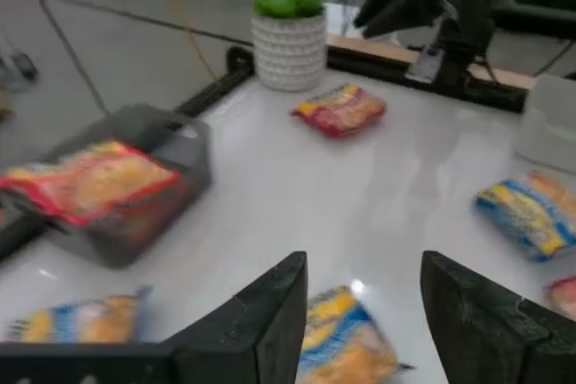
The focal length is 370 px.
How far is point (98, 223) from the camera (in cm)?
36.1
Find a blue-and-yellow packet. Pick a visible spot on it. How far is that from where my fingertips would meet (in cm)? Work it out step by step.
Where the fingertips would meet: pixel (368, 273), depth ≈ 11.0 cm
Blue-and-yellow packet: pixel (533, 207), depth ≈ 45.4 cm
Ahead = object depth - fingertip depth = 45.4 - 11.0 = 34.4 cm
Right of the fingertips ≈ 23.5 cm
Down from the fingertips ≈ -2.1 cm
Total distance = √(ahead² + right² + down²) = √(34.4² + 23.5² + (-2.1)²) = 41.7 cm
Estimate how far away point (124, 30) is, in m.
3.17
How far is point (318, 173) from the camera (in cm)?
53.8
